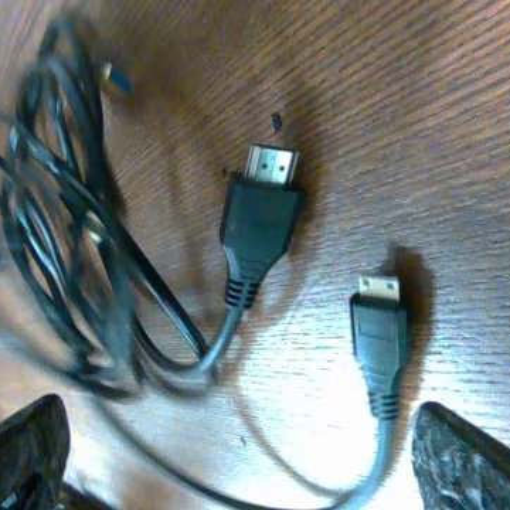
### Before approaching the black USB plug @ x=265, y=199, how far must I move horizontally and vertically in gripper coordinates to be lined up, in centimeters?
right 0.6 cm, up 3.0 cm

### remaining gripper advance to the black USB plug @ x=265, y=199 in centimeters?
5.6 cm

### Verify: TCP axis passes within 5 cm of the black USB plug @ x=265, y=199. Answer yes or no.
yes

